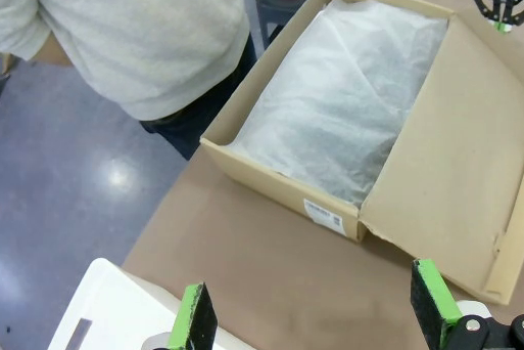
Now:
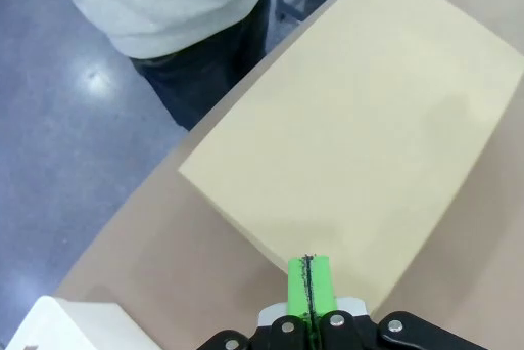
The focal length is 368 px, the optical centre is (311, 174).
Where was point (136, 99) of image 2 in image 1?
[158, 170]
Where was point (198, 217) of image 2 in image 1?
[222, 198]
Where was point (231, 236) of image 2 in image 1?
[251, 206]
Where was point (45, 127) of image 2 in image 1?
[78, 211]
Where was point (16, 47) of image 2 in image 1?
[37, 146]
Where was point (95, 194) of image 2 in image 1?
hidden
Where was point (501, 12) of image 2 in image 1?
out of view
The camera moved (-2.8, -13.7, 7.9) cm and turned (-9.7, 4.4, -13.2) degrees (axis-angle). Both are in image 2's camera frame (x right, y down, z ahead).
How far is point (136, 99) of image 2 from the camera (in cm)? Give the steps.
In image 1: (158, 170)
Lens distortion: too large to triangulate
Depth by eye ≈ 142.5 cm
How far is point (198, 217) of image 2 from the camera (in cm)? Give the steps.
In image 1: (222, 198)
Lens distortion: small
With the camera's turn undone = (222, 198) rotated by (9.7, -4.4, 13.2) degrees = (195, 111)
Shift in y = 111 - 217 = -106 px
Pixels from centre = 111 - 174 = -63 px
Depth = (focal length · move down - pixels from centre · move ahead) / shift = (368 · (-13.7) - (-63) · 7.9) / (-106) = (-5041.6 - (-497.7)) / (-106) = -4543.9 / (-106) = 42.9 cm
